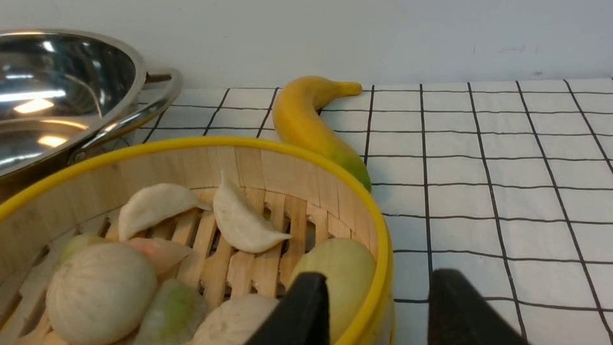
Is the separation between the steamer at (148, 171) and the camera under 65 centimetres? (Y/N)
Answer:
Y
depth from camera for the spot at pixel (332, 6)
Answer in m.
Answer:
0.538 metres
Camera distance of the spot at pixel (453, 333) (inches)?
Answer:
3.7 inches
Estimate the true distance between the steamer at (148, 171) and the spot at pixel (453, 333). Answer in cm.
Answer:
31.5 centimetres
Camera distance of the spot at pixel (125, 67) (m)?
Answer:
0.485 metres
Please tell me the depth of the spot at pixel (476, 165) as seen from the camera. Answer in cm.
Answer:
44.3 centimetres
